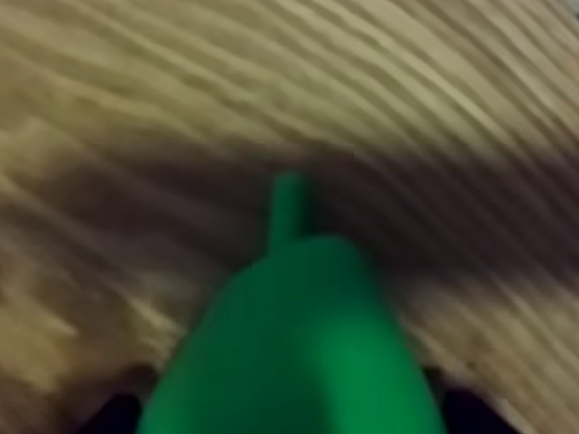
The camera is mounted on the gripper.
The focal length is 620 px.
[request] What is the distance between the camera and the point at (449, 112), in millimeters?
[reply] Around 154 mm.
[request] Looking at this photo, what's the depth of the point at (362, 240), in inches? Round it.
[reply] Around 6 in.
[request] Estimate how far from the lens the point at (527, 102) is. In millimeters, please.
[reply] Around 150 mm.
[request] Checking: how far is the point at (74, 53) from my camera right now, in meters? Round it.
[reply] Around 0.16 m.
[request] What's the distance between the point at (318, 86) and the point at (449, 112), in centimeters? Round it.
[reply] Around 3 cm.
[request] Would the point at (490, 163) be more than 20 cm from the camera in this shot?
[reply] No.
